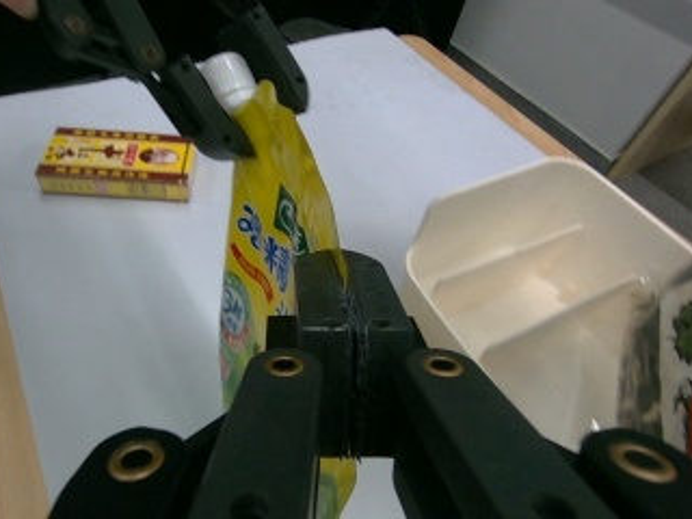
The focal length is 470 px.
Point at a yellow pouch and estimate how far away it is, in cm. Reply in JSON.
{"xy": [282, 219], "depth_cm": 16.4}
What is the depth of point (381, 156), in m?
0.451
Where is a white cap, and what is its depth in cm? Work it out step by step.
Position in the image: (225, 70)
Endpoints: (216, 56), (244, 101)
Size in the image = √((244 - 216)² + (101 - 56)²) = 53 px
True size ≈ 1.9 cm
Depth = focal length · true size / size in the image = 470 · 1.9 / 53 = 16.8 cm
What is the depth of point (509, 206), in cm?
33.4
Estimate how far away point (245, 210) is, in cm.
18.7
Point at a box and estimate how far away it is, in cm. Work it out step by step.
Position in the image: (100, 163)
Endpoints: (45, 159), (192, 168)
Size in the image = √((192 - 45)² + (168 - 159)²) = 147 px
True size ≈ 11.8 cm
Depth = focal length · true size / size in the image = 470 · 11.8 / 147 = 37.7 cm
